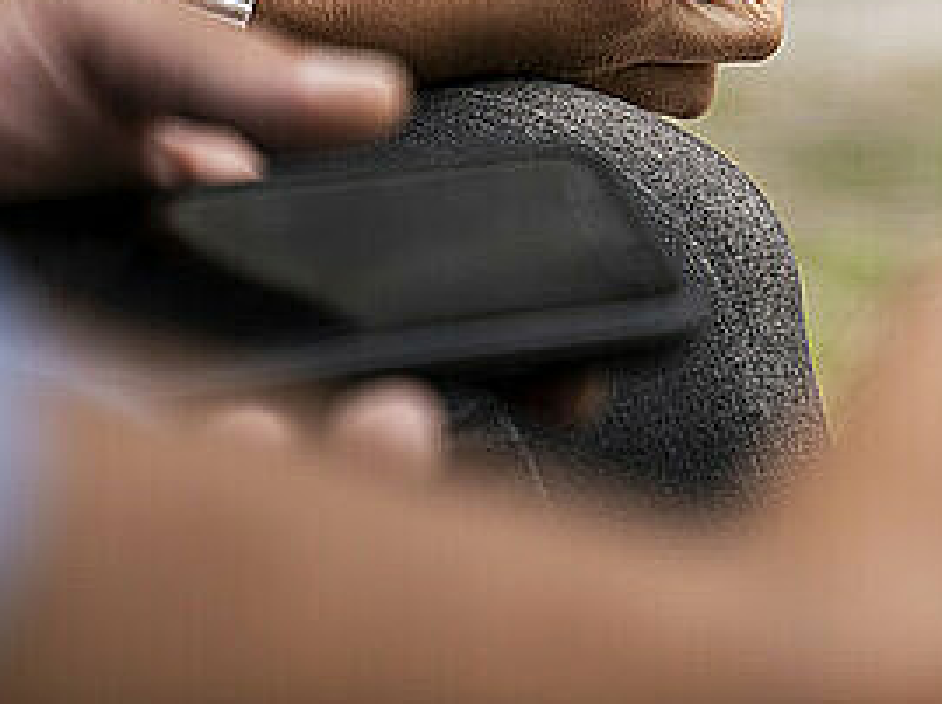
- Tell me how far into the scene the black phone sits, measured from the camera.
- 27.8 inches
